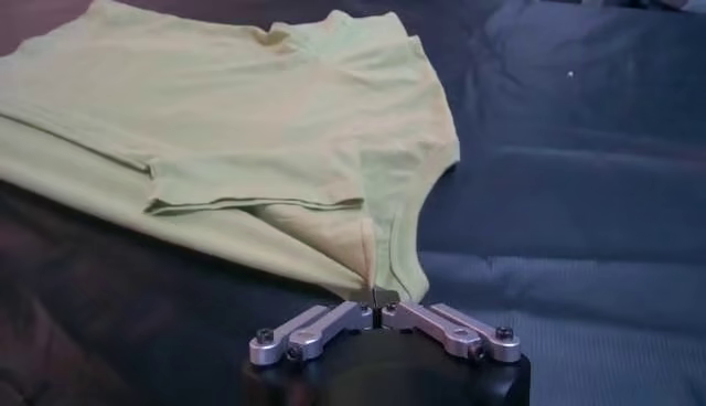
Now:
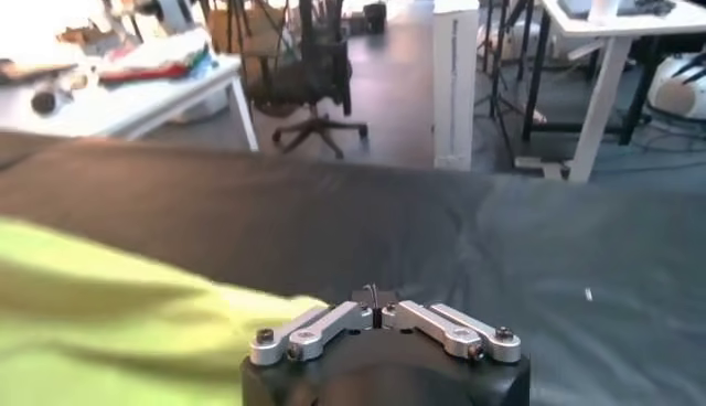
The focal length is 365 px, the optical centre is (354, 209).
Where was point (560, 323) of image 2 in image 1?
[547, 89]
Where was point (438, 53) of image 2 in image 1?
out of view
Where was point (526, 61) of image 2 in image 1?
out of view
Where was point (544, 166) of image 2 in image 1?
hidden
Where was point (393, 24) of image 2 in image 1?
out of view
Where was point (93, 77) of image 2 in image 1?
out of view
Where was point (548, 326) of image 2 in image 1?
[538, 90]
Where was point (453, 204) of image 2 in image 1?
[465, 17]
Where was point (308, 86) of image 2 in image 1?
out of view
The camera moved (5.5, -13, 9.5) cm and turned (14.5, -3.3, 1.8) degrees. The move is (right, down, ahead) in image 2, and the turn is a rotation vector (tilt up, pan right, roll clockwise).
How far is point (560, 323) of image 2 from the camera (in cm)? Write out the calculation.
Same point in image 1: (547, 89)
Lens distortion: small
Without the rotation = (547, 89) rotated by (-14.5, 3.3, -1.8) degrees = (562, 177)
Disparity in y = 177 - 323 = -146 px
Pixels from centre = 177 - 209 = -32 px
Depth = (focal length * move down - pixels from centre * move ahead) / disparity = (365 * (-13) - (-32) * 9.5) / (-146) = (-4745 - (-304)) / (-146) = -4441 / (-146) = 30.4 cm
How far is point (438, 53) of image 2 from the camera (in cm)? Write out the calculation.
Same point in image 1: out of view, so can't triangulate
Depth by eye: about 98.2 cm
